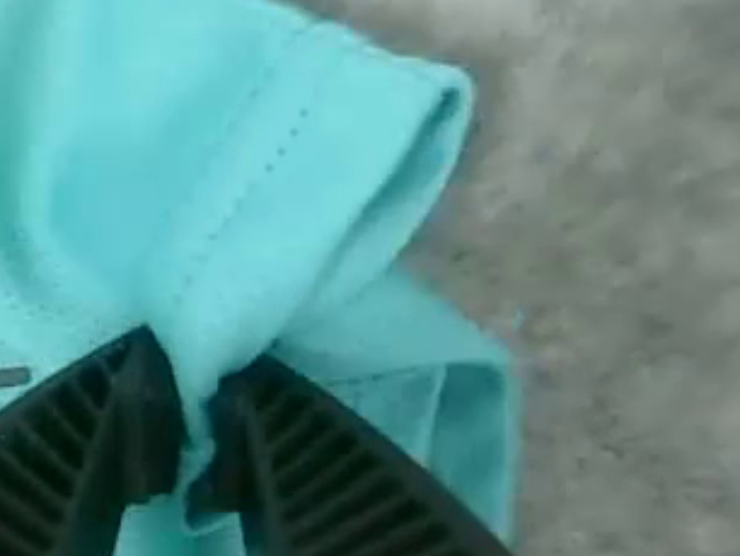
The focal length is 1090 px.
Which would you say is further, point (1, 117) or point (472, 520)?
point (1, 117)

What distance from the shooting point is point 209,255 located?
0.131 m

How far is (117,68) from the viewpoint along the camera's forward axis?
13.3cm

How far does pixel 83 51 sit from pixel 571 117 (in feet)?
0.225

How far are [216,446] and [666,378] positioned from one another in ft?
0.228

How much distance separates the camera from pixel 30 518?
98 millimetres

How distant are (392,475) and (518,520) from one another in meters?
0.055

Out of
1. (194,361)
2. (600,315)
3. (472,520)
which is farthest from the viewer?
(600,315)

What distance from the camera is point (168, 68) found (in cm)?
13.3

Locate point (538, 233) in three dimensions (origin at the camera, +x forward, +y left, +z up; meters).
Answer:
(0.155, -0.023, 0.006)

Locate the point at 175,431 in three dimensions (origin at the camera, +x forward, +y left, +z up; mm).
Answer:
(124, 22, -17)

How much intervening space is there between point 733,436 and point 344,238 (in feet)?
0.224

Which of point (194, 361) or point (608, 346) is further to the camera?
point (608, 346)

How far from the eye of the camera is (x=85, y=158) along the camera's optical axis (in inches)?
5.30

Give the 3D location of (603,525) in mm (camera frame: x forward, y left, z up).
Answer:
(160, -32, -34)

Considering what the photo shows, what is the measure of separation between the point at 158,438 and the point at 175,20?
51 mm

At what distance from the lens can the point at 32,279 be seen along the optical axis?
0.137 meters

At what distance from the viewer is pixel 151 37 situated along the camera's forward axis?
5.21 inches

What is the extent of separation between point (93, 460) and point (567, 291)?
0.248 ft

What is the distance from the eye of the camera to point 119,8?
0.432ft

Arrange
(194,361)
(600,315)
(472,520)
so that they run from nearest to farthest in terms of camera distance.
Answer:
(472,520) < (194,361) < (600,315)

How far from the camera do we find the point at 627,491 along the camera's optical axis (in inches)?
6.31

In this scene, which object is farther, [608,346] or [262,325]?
[608,346]
